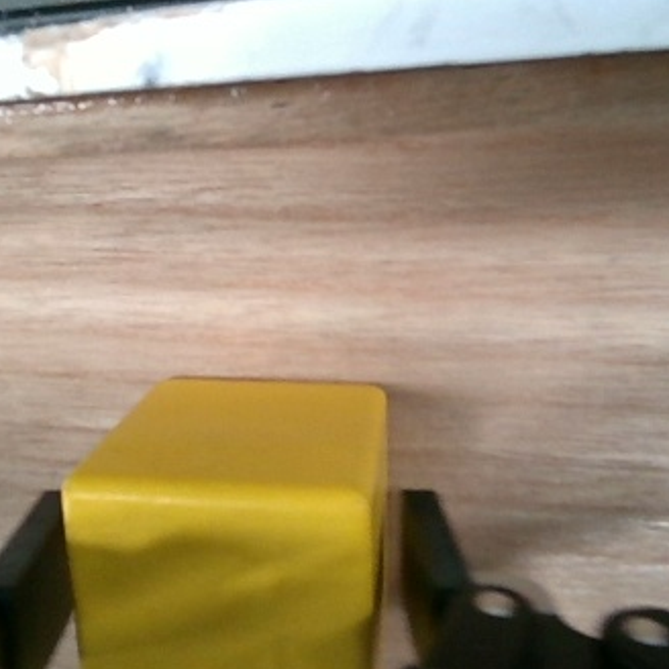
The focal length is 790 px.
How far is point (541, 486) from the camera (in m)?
0.161
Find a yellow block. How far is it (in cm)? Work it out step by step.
Position in the image: (225, 510)
Edges: (70, 561), (380, 561)
Apparent size = 380 − 70 = 310 px
True size ≈ 5.0 cm
Depth = focal length × true size ÷ apparent size = 790 × 5.0 ÷ 310 = 12.7 cm
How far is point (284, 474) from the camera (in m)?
0.126
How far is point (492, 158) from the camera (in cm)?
14.9
